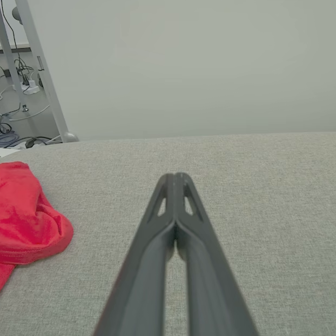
How far is the spot at pixel (220, 48) from me, looking through this camera? Answer in a sentence. The z-distance from the camera to the spot at pixel (220, 48) is 57.7 centimeters.
Give me the range from the camera to the spot at pixel (120, 238). Answer in a sentence. The photo places the spot at pixel (120, 238) at a depth of 28.3 centimeters.
Which sits in front relative to the camera, the spot at pixel (233, 146) or the spot at pixel (262, 232)? Answer in a sentence. Checking the spot at pixel (233, 146) against the spot at pixel (262, 232), the one with less depth is the spot at pixel (262, 232).
Give me the direct distance from the spot at pixel (47, 36) to the spot at pixel (120, 238). Answer in a sentence. The distance from the spot at pixel (47, 36) to the spot at pixel (120, 238) is 53.5 centimeters.
Looking at this photo, what's the depth of the spot at pixel (47, 36)? Answer in a sentence. Looking through the camera, the spot at pixel (47, 36) is about 58.9 centimeters away.
camera to the spot at pixel (183, 33) distance pls
Answer in a sentence. Looking through the camera, the spot at pixel (183, 33) is about 56.4 centimeters away.
Estimate the distance from the camera to the spot at pixel (306, 180). Answer in a sentence. The camera is separated from the spot at pixel (306, 180) by 33.5 centimeters.
how far the spot at pixel (306, 180) from the spot at pixel (262, 232)
Answer in a sentence. The distance separating the spot at pixel (306, 180) and the spot at pixel (262, 232) is roughly 11.0 centimeters.
